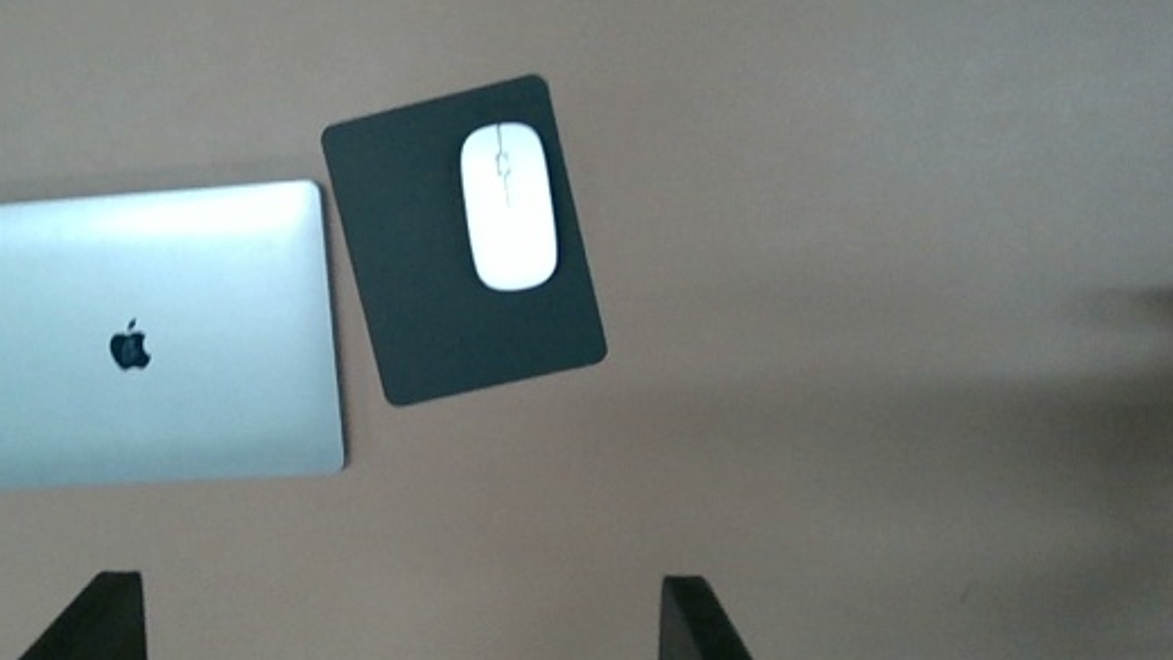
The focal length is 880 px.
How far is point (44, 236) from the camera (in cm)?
63.5
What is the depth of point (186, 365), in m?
0.640
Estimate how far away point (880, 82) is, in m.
0.596
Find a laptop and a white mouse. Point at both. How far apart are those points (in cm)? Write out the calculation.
Laptop: pixel (129, 337), depth ≈ 64.0 cm
White mouse: pixel (502, 157), depth ≈ 59.1 cm
Gap across the image ≈ 29.8 cm
Depth gap = 64.0 − 59.1 = 4.9 cm
Straight-line distance = √(gap across the image² + depth gap²) = √(29.8² + 4.9²) = 30.2 cm
